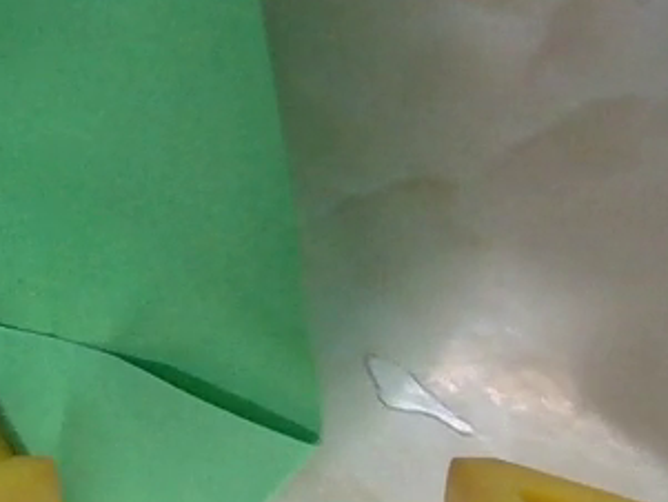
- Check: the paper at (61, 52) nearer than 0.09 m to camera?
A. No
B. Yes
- A. No
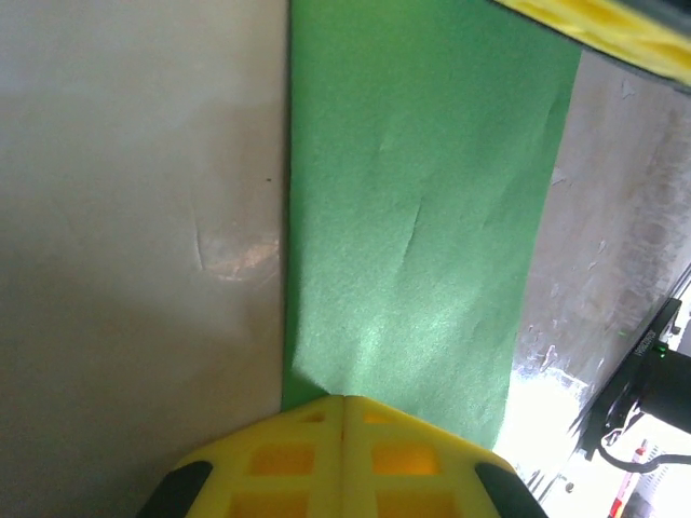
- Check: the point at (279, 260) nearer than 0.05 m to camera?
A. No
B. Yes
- A. No
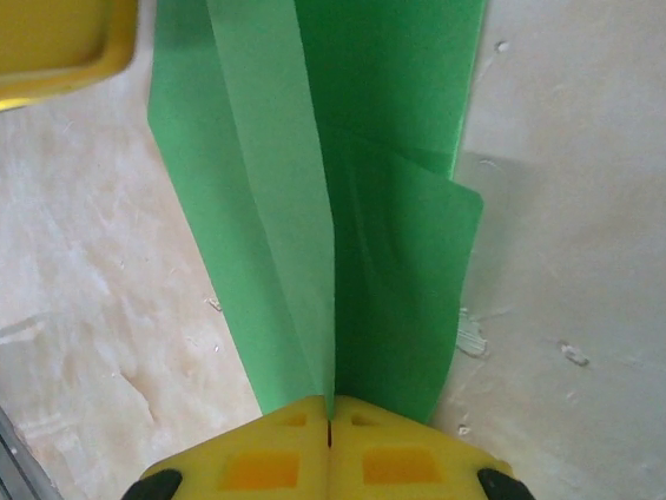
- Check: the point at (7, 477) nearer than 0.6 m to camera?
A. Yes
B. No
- A. Yes
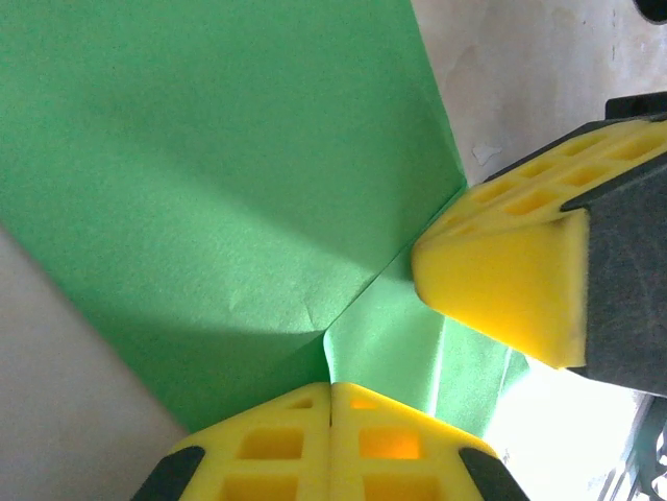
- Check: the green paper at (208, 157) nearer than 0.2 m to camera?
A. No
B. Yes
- B. Yes
